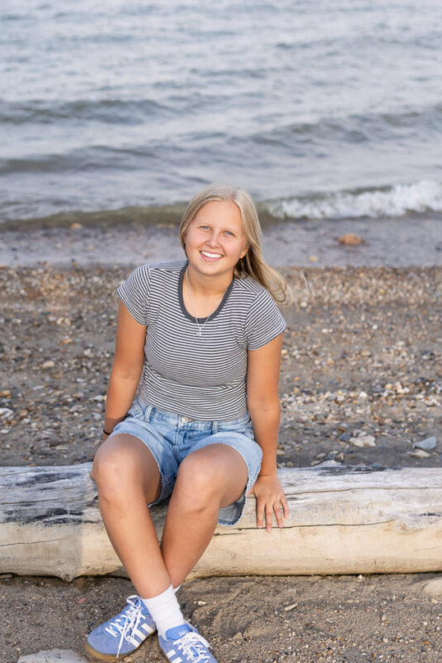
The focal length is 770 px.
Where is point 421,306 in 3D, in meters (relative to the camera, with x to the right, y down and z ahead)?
(1.91, -0.24, 7.37)

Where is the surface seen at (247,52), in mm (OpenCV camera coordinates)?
(596, -6383, 17694)

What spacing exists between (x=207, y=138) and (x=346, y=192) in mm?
3001

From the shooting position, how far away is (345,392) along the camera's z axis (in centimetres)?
558

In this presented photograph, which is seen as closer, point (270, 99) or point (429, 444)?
point (429, 444)

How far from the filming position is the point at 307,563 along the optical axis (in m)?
3.53

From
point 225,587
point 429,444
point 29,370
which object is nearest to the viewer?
point 225,587

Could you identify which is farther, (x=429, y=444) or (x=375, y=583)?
(x=429, y=444)

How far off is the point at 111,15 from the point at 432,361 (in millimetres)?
17352

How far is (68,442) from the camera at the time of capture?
4.79 meters

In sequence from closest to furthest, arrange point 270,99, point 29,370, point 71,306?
1. point 29,370
2. point 71,306
3. point 270,99

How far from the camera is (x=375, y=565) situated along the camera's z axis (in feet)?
11.6

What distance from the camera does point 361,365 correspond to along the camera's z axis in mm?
6022

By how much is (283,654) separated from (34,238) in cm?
740

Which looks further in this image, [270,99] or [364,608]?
[270,99]

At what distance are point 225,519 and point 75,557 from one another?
723mm

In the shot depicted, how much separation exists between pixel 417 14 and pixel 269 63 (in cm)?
756

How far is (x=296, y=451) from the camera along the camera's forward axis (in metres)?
4.80

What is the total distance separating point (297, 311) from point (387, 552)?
3.92m

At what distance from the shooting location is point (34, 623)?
10.7 feet

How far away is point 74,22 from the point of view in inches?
766

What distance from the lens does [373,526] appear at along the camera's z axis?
3.47 m

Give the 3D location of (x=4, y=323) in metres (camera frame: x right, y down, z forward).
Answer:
(-1.90, -0.07, 6.69)
